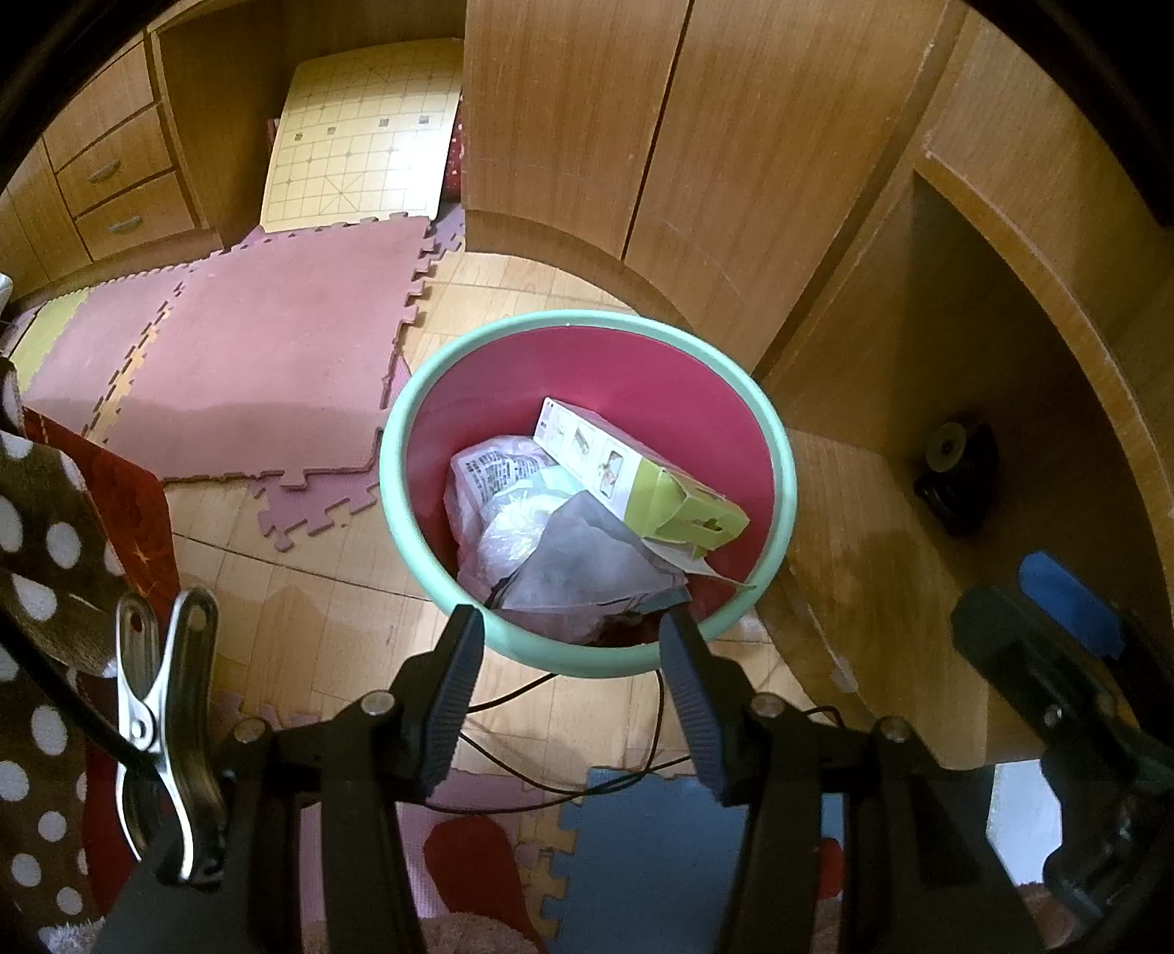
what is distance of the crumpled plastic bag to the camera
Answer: 32.2 centimeters
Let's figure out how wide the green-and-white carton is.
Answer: 4.1 centimeters
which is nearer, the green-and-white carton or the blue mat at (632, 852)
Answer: The green-and-white carton
